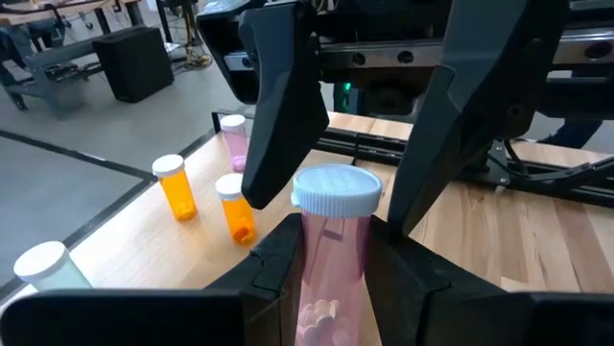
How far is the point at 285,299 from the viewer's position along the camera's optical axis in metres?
0.061

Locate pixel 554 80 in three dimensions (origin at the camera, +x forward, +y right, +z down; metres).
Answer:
(0.133, 0.107, -0.041)

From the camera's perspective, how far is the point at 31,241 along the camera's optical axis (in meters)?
1.617

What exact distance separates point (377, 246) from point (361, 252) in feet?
0.034

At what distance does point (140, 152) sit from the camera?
2.266m

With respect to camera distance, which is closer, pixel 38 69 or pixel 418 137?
pixel 418 137

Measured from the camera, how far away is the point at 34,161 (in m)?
2.212

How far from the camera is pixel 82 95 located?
3127 mm

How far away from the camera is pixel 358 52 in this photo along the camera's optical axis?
0.468 ft

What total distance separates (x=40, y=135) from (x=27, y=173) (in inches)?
23.22

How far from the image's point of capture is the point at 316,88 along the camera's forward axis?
0.151m

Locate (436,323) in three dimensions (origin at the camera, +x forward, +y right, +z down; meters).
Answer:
(0.057, 0.024, 0.027)

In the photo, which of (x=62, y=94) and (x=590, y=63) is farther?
(x=62, y=94)

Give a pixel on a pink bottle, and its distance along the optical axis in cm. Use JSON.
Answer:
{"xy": [331, 255], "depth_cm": 9.3}

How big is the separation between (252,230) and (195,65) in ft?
12.953

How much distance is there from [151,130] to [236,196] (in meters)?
2.617

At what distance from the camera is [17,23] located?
233.6cm

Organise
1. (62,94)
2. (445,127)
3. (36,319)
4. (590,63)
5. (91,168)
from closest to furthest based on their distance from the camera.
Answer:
(36,319) < (445,127) < (590,63) < (91,168) < (62,94)
